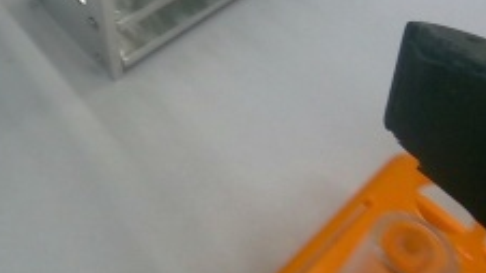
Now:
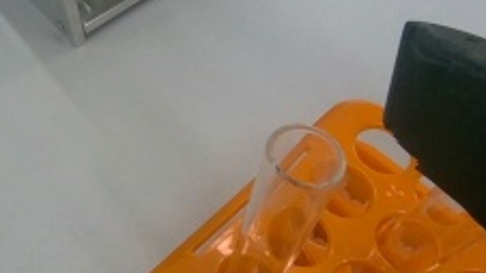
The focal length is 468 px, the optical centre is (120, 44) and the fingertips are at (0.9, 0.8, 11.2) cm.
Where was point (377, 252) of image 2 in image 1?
out of view
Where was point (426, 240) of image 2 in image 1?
out of view
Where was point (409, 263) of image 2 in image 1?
out of view
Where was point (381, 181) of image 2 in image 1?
[448, 242]
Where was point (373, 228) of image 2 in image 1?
out of view
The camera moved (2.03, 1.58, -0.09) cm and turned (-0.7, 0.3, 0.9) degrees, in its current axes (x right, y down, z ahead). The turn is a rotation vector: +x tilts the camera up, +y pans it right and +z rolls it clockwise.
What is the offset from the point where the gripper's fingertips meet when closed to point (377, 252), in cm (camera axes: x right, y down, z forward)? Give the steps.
Match in image 1: out of view, so can't triangulate
Depth ≈ 13.7 cm
Right of the camera = (x - centre x) * depth / focal length = (377 - 120) * 13.7 / 468 = 7.5 cm
Down from the camera = (y - centre y) * depth / focal length = (252 - 44) * 13.7 / 468 = 6.1 cm
Offset = (right, down, depth) - fingertips = (7.5, 6.1, 13.7) - (0.9, 0.8, 11.2) = (6.6, 5.3, 2.5) cm
Between the fingers? no
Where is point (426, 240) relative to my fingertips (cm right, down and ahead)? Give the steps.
Match in image 1: out of view, so can't triangulate
Depth ≈ 13.9 cm
Right of the camera = (x - centre x) * depth / focal length = (426 - 120) * 13.9 / 468 = 9.1 cm
Down from the camera = (y - centre y) * depth / focal length = (240 - 44) * 13.9 / 468 = 5.8 cm
Offset = (right, down, depth) - fingertips = (9.1, 5.8, 13.9) - (0.9, 0.8, 11.2) = (8.2, 5.0, 2.7) cm
Between the fingers? no
